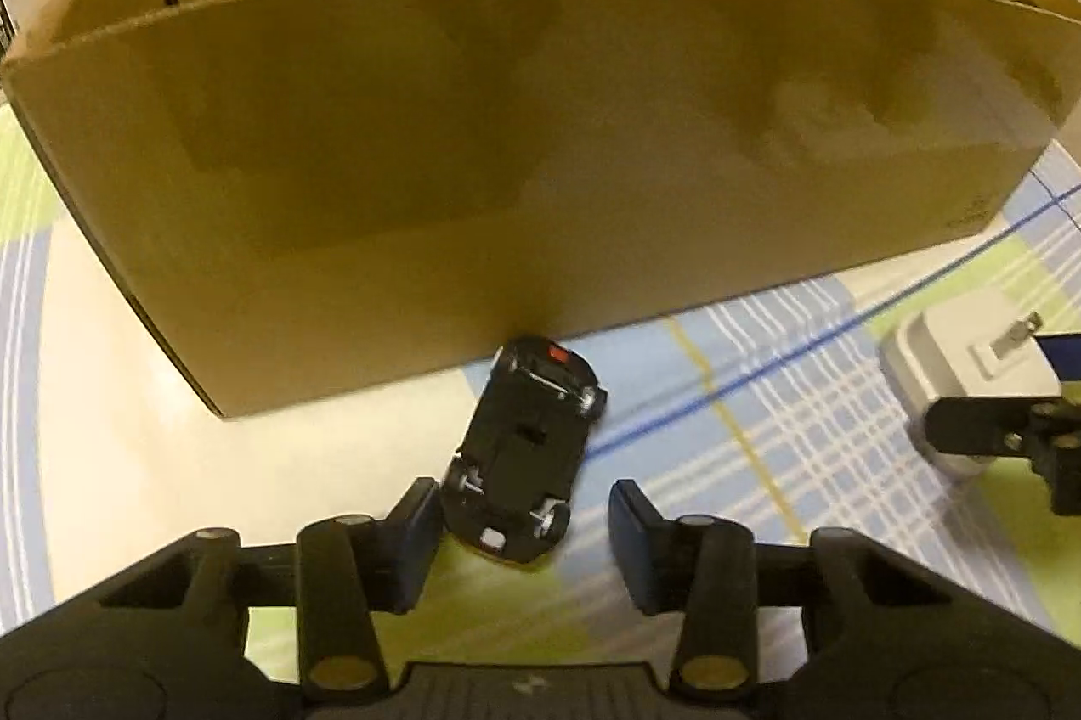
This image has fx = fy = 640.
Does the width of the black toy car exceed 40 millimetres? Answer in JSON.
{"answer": false}

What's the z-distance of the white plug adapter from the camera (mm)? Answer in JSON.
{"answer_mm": 178}

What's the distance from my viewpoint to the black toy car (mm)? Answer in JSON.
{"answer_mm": 148}

